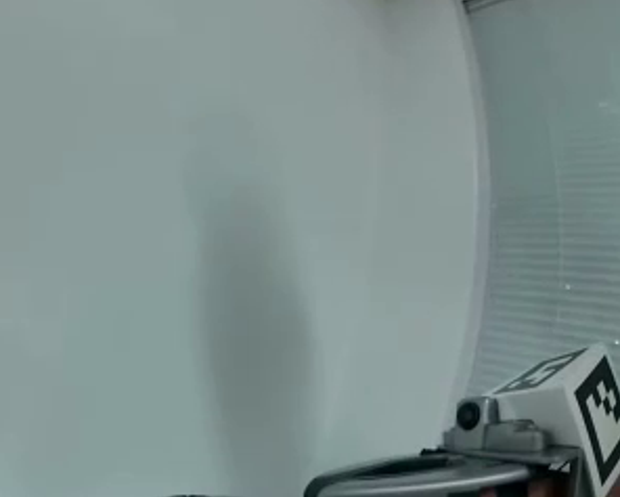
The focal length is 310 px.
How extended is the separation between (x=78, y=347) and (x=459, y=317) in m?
0.795

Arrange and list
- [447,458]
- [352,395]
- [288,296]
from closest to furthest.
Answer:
[447,458], [288,296], [352,395]

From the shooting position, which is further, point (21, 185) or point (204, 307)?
point (204, 307)

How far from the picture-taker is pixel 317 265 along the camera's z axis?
78.7 centimetres

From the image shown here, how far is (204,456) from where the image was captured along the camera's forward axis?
49.4 centimetres

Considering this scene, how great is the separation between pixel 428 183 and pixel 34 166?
92.3 cm

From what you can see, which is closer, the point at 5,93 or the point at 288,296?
the point at 5,93

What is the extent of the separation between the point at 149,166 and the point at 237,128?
22.2cm

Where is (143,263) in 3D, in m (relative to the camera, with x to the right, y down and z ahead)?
(-0.268, 0.013, 0.477)

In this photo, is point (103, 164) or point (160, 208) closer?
point (103, 164)

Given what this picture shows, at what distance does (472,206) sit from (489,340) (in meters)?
0.329

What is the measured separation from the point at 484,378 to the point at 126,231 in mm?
792

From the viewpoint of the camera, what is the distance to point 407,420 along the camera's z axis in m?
0.705

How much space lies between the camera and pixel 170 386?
1.548 ft

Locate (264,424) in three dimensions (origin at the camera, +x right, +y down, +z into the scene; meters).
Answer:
(-0.080, 0.376, 0.614)

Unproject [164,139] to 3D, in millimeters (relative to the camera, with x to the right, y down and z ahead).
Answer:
(-245, -209, 543)

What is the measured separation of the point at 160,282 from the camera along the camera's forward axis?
19.40 inches

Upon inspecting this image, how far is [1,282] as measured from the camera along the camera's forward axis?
0.308 meters

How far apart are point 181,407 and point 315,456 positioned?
1.441 ft

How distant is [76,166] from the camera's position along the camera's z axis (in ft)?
1.378

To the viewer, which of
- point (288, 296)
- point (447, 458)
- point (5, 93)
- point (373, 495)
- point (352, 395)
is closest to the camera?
point (373, 495)

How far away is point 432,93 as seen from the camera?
105.9 cm

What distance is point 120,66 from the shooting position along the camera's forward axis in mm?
500
